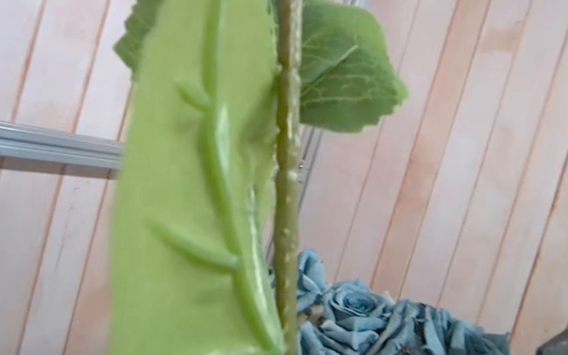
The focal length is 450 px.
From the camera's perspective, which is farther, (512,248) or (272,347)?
(512,248)

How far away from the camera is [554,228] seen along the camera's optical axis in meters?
0.714

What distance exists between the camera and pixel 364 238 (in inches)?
35.06

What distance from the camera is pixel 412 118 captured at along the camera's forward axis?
33.44 inches

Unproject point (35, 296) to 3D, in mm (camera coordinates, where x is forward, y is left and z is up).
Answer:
(602, 325, -142)

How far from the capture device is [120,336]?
0.074 m

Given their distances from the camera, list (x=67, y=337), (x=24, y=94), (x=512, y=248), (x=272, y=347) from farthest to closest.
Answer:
(x=512, y=248)
(x=67, y=337)
(x=24, y=94)
(x=272, y=347)

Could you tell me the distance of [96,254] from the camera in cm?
65.6

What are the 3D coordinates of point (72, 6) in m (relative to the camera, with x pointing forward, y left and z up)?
(0.525, 0.258, 0.196)

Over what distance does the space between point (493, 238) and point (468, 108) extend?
0.216 meters

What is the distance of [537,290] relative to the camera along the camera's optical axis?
2.371ft

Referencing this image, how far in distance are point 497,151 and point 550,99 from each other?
4.44 inches

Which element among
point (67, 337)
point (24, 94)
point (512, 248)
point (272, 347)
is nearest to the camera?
point (272, 347)

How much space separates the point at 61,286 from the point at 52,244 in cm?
6.1

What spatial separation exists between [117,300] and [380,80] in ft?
0.238

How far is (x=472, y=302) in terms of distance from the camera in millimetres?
775

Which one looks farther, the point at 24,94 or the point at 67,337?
the point at 67,337

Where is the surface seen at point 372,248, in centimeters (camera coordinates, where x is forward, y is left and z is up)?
(87.8, -16.9, -12.5)

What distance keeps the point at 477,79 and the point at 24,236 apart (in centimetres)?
74.4

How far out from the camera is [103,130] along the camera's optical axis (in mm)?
605

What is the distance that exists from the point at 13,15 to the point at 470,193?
0.722m

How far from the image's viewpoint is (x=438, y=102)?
825mm

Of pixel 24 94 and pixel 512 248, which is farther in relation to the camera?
pixel 512 248
